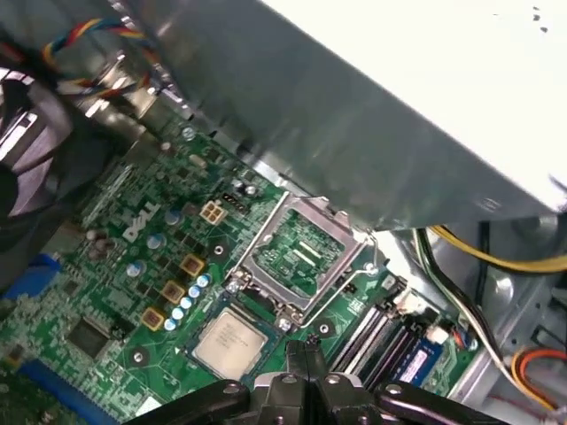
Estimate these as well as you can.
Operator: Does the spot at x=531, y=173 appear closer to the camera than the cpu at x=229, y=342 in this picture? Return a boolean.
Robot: True
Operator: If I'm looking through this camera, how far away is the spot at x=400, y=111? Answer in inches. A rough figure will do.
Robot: 3 in
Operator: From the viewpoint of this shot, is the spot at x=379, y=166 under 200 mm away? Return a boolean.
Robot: True
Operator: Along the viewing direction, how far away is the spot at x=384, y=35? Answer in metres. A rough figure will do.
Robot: 0.07 m
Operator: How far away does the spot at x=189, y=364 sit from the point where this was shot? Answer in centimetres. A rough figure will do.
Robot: 20 cm
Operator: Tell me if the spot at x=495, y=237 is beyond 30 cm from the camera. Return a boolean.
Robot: False
